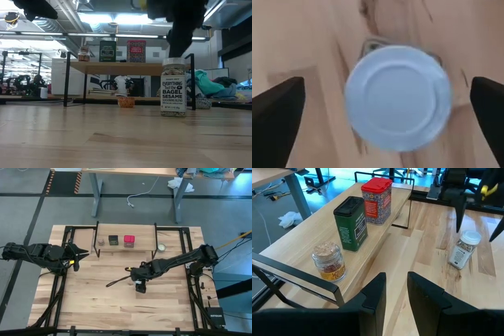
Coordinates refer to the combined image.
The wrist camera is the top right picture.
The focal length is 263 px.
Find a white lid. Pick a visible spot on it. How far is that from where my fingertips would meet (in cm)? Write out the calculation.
Where the fingertips would meet: pixel (391, 90), depth ~ 10.9 cm
White lid: pixel (397, 96), depth ~ 10.6 cm
Forward = object depth - fingertip depth = 10.6 - 10.9 = -0.3 cm
Right of the fingertips ~ 0.2 cm
Down from the fingertips ~ 0.2 cm
Distance = sqrt(forward**2 + right**2 + down**2) = sqrt((-0.3)**2 + 0.2**2 + 0.2**2) = 0.4 cm
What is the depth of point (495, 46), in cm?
20.9
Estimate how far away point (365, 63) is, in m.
0.11
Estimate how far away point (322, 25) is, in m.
0.22
